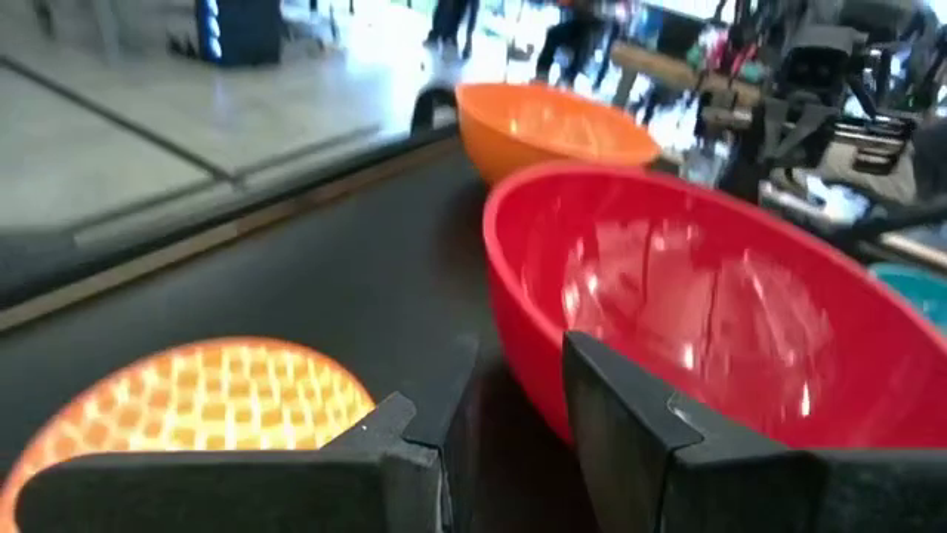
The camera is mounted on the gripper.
Right now, the red bowl located at [710, 311] is 0.264 m from the gripper tips.
To be level with the yellow bowl located at [207, 400], the gripper must still advance 0.084 m.
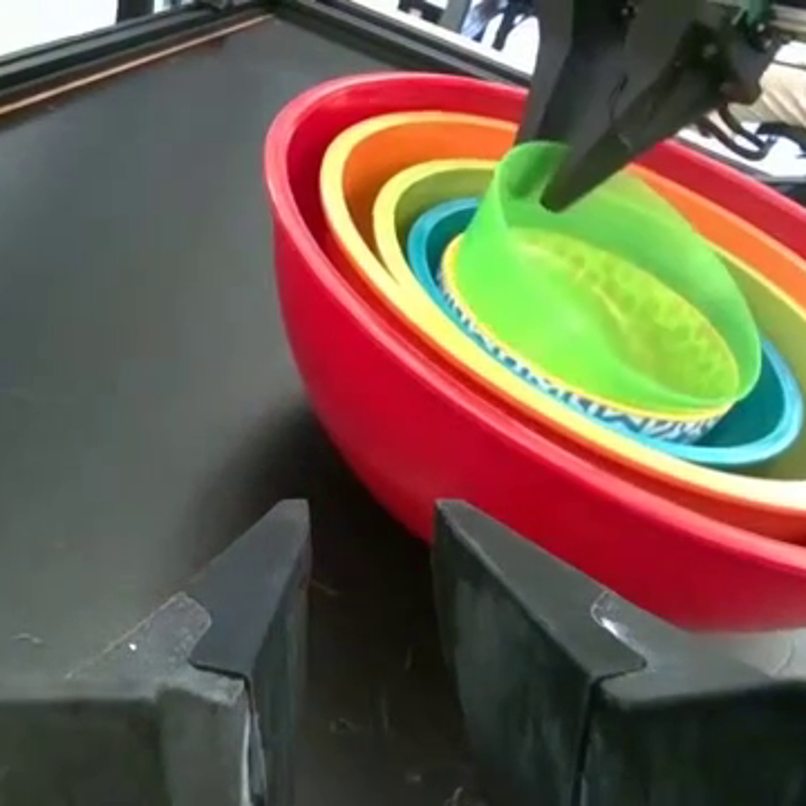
Right now, the small green bowl located at [612, 292] is 0.220 m from the gripper tips.
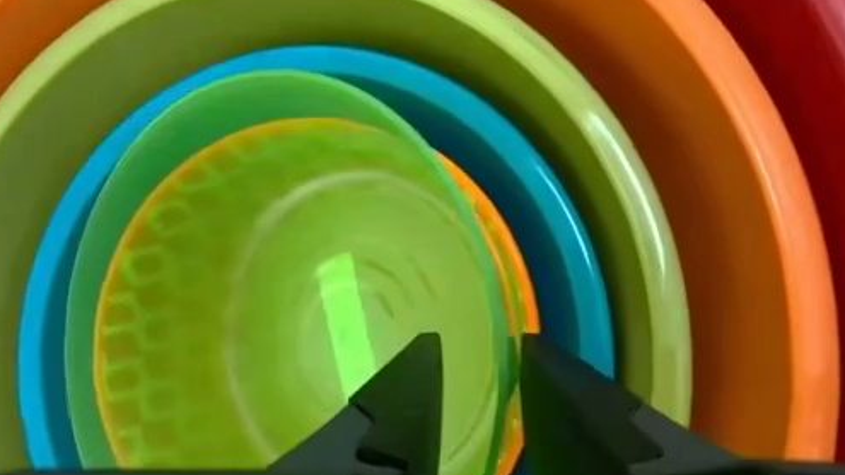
Right now, the small green bowl located at [297, 296] is 0.053 m from the gripper tips.
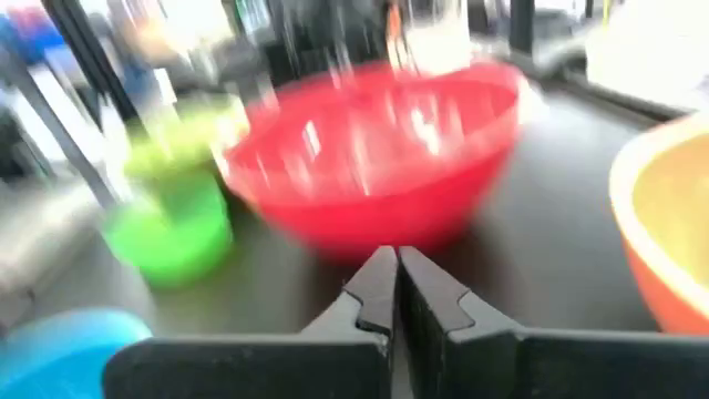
Right now, the red bowl located at [378, 155] is 0.296 m from the gripper tips.
